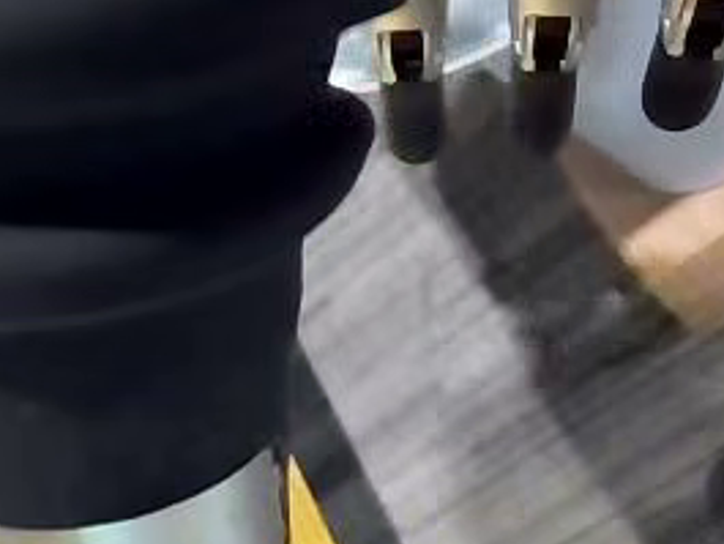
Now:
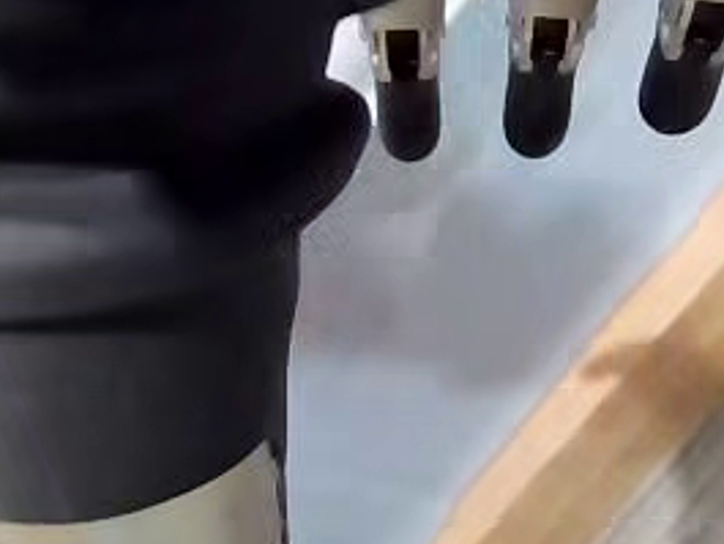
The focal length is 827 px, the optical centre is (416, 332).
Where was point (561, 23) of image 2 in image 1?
on the gripper
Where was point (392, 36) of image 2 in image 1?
on the gripper
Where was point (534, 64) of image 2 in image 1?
on the gripper
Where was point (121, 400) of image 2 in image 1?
on the gripper
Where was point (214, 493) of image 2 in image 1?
on the gripper
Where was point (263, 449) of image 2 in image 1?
on the gripper
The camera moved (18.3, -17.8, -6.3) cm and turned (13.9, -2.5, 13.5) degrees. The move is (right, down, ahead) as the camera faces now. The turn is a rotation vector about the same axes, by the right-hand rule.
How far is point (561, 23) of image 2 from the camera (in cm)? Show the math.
Match in image 1: it moves with the camera, so can't triangulate
Depth ≈ 15.7 cm
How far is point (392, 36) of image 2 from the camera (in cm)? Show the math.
Match in image 1: it moves with the camera, so can't triangulate
Depth ≈ 15.3 cm
